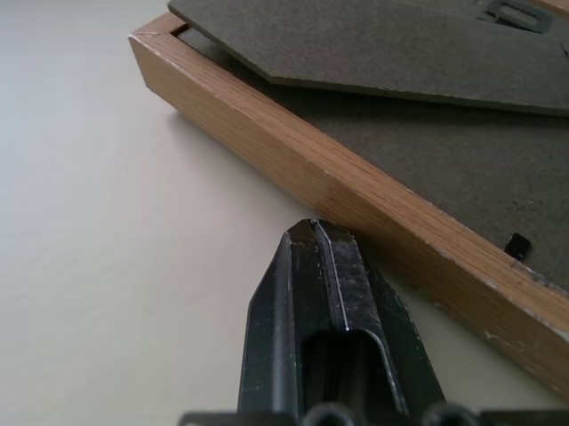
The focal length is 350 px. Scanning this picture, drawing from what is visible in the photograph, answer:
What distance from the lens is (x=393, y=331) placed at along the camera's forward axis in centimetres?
6.0

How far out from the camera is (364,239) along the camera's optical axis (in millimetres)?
90

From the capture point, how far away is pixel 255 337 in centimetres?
6.0

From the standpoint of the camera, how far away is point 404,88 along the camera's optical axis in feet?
0.334

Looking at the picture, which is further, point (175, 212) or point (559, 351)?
point (175, 212)

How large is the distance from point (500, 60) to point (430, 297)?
0.098m

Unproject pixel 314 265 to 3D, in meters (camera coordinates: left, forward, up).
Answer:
(-0.006, 0.070, -0.010)

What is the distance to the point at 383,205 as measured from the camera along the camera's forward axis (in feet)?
0.263

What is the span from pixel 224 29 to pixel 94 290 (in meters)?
0.079

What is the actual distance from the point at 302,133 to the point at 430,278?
47 millimetres

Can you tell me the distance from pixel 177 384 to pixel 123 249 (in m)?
0.040

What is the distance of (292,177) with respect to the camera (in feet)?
0.309

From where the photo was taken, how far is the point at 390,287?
0.225ft

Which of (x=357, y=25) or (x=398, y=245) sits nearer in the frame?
(x=398, y=245)

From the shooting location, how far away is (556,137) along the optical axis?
0.387ft

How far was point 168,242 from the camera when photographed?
0.100 meters

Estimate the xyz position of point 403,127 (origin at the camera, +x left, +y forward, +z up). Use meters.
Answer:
(-0.035, 0.104, 0.026)

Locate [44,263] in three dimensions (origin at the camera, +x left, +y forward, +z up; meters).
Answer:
(0.065, 0.093, -0.013)

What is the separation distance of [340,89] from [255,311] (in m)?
0.065

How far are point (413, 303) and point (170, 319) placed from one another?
64mm
